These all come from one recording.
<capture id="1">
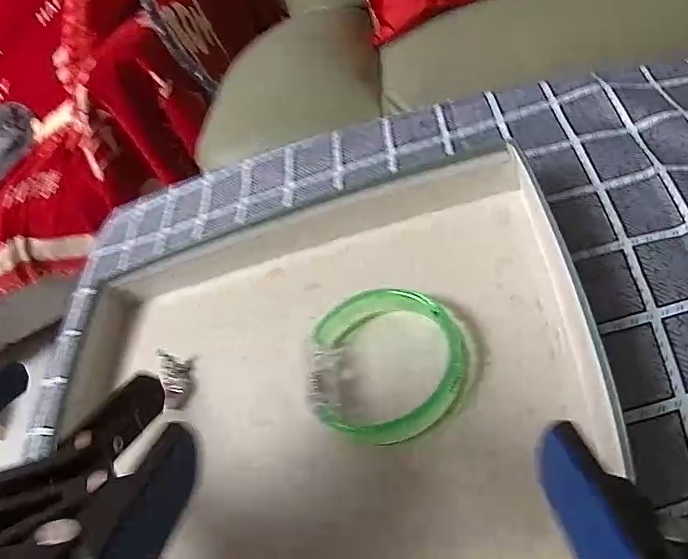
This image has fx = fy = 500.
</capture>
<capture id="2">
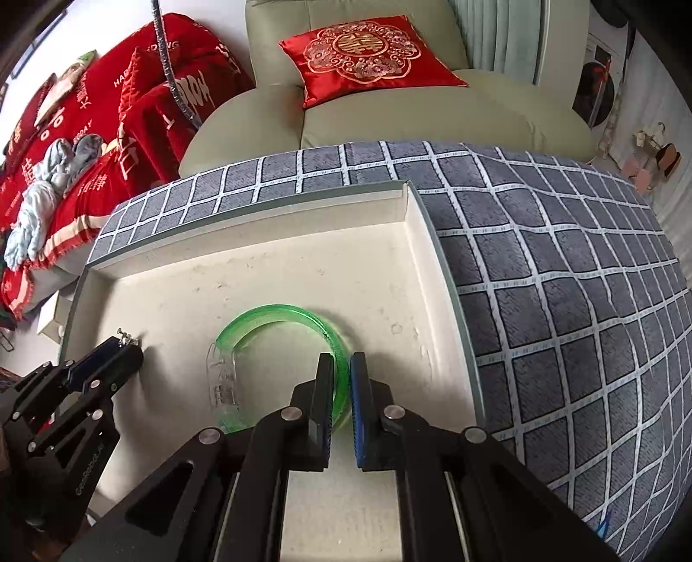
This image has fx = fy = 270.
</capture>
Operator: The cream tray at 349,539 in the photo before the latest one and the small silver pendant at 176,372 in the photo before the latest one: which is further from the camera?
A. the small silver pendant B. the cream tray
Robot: A. the small silver pendant
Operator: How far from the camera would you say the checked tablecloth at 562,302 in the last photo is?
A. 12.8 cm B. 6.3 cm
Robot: A. 12.8 cm
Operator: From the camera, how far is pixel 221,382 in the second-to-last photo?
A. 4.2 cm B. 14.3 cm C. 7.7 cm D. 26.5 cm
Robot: D. 26.5 cm
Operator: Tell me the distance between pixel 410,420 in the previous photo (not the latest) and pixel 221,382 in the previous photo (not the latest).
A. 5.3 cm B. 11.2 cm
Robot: B. 11.2 cm
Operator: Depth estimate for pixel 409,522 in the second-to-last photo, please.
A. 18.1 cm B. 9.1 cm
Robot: A. 18.1 cm
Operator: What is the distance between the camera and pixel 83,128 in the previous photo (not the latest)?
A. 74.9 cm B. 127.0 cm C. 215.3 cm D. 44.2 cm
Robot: A. 74.9 cm
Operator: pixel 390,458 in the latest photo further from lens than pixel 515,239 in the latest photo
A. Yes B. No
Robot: B. No
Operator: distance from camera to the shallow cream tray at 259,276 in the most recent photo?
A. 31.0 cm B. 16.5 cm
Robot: B. 16.5 cm
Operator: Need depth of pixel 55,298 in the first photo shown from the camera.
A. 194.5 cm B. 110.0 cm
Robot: B. 110.0 cm
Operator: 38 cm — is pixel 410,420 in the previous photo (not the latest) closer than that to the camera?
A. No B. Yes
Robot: B. Yes
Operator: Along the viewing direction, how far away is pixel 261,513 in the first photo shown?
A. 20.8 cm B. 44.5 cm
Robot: A. 20.8 cm
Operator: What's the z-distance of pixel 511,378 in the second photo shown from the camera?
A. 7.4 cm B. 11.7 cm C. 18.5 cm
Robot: B. 11.7 cm
